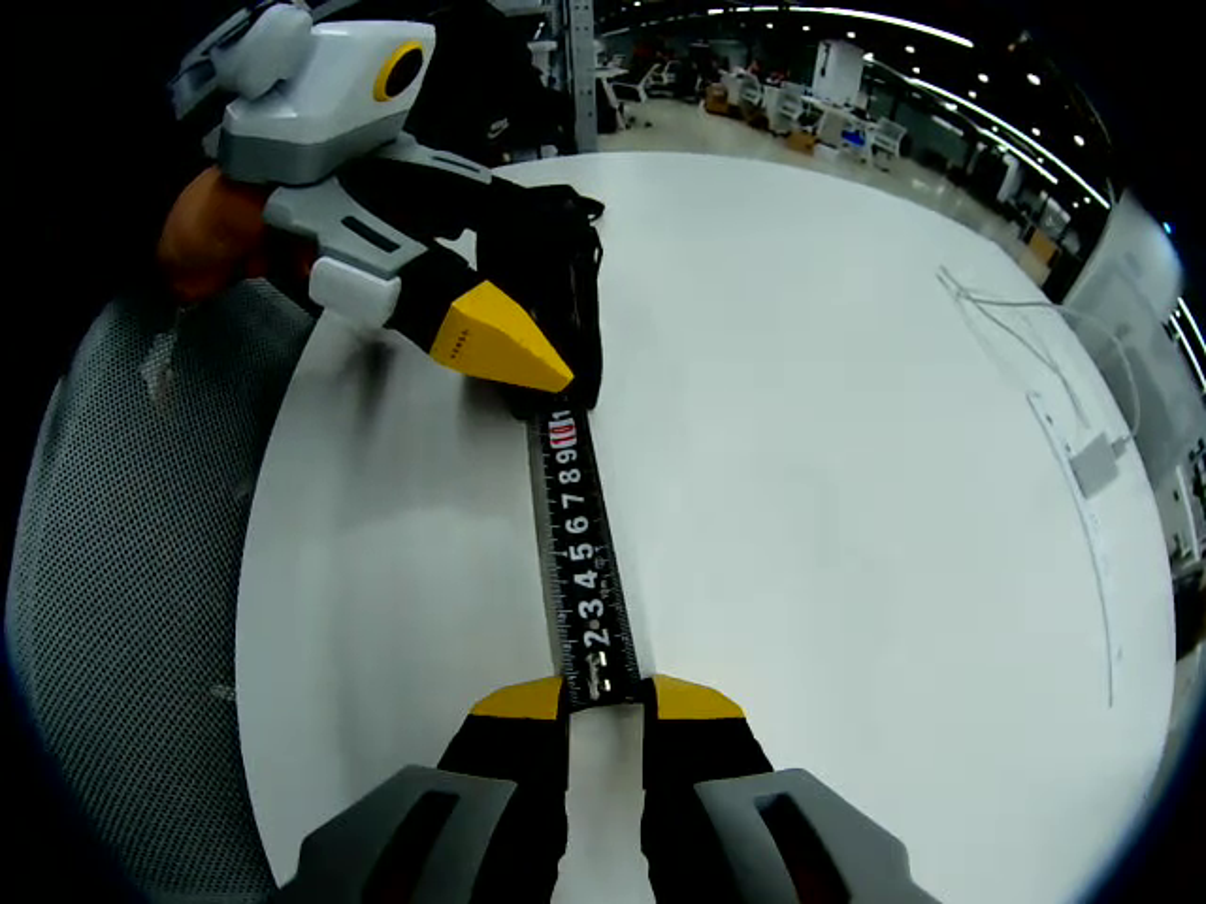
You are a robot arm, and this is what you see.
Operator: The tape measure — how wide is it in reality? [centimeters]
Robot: 2.2 cm.
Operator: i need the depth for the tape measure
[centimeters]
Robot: 11.5 cm.
